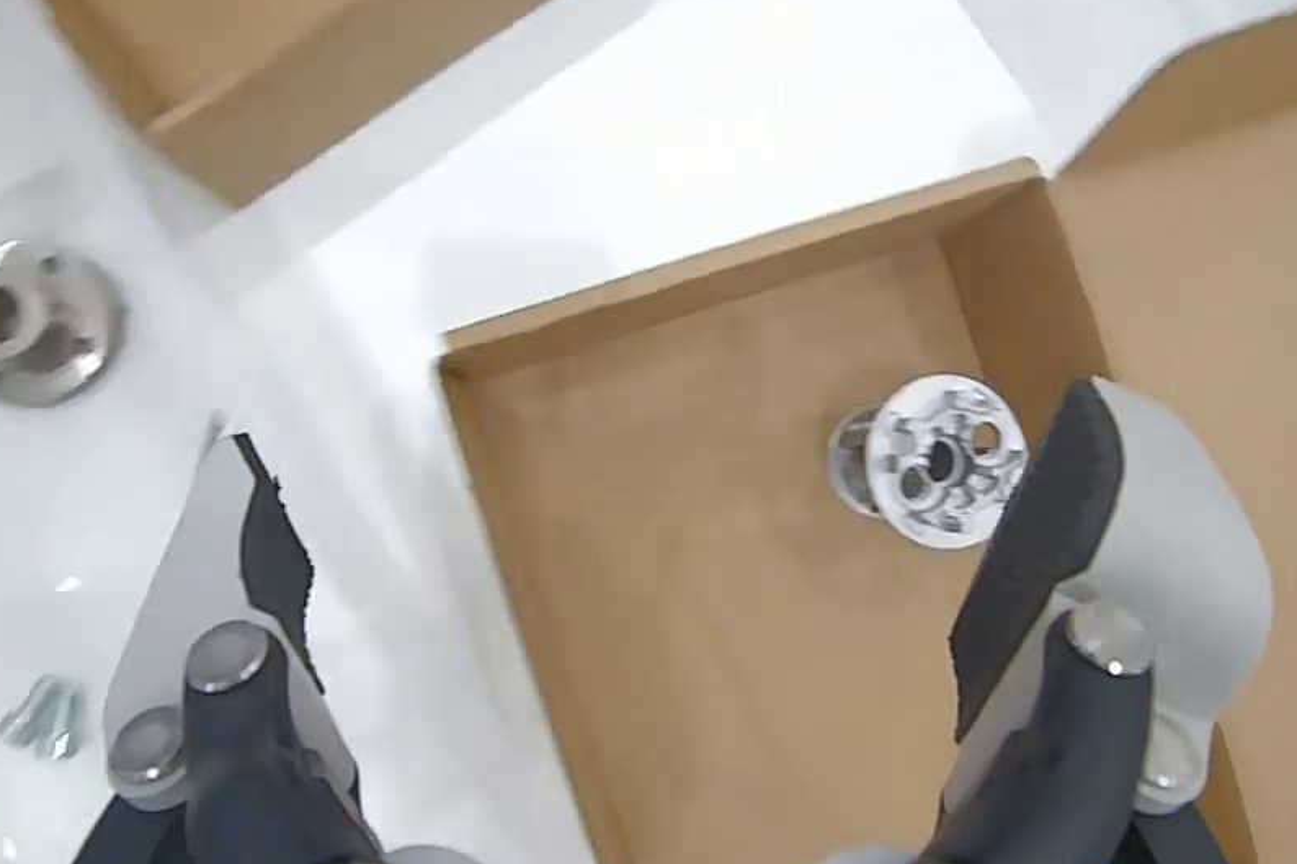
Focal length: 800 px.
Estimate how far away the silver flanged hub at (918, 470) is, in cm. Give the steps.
Real size ≈ 5.7 cm
Endpoints: (889, 525), (970, 377)
Size in the image = √((970 - 889)² + (525 - 377)²) = 169 px
Distance from the camera = focal length · real size / size in the image = 800 · 5.7 / 169 = 27.0 cm
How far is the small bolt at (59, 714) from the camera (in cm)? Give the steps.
Real size ≈ 2.7 cm
Endpoints: (27, 751), (82, 689)
Size in the image = √((82 - 27)² + (751 - 689)²) = 83 px
Distance from the camera = focal length · real size / size in the image = 800 · 2.7 / 83 = 26.0 cm
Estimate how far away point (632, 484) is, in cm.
30.3
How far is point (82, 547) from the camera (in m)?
0.264
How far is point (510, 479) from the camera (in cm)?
29.4
